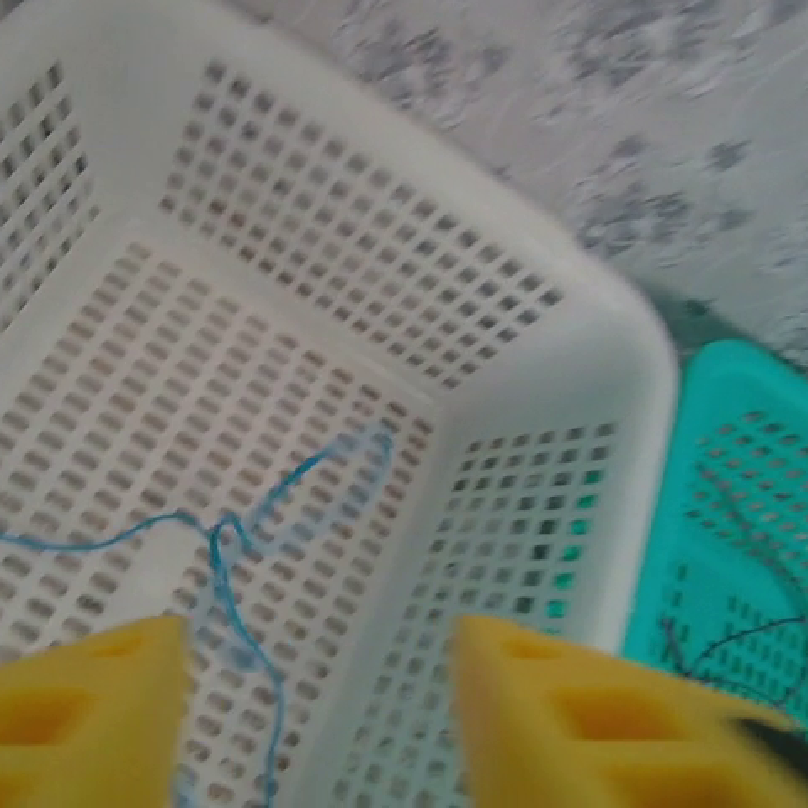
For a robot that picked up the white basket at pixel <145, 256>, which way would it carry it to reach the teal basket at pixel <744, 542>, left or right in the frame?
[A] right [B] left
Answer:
[A]
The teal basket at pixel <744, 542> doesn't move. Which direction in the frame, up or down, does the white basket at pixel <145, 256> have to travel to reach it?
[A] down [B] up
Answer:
[A]
